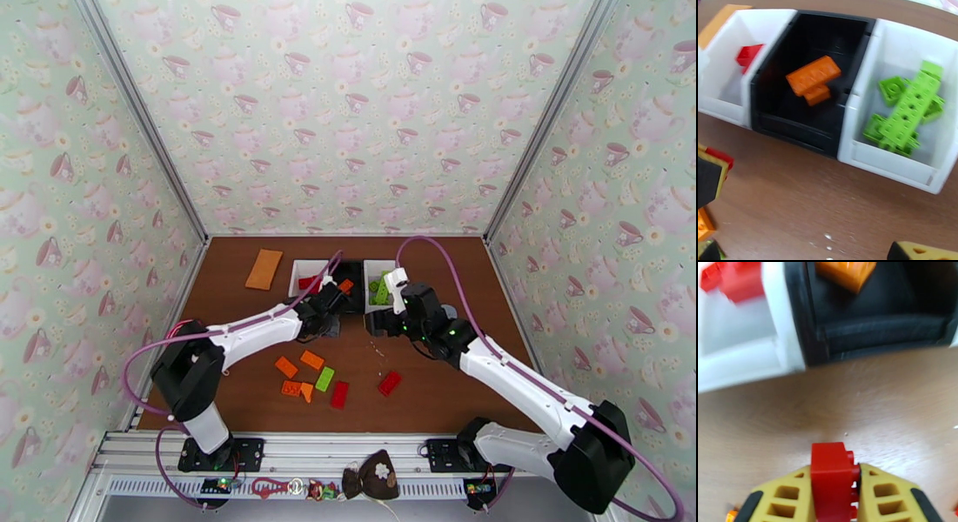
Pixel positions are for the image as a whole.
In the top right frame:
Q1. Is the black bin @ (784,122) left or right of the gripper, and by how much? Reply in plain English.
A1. Around 3.1 centimeters left.

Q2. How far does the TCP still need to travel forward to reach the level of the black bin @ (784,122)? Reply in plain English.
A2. About 18.7 centimeters, forward only.

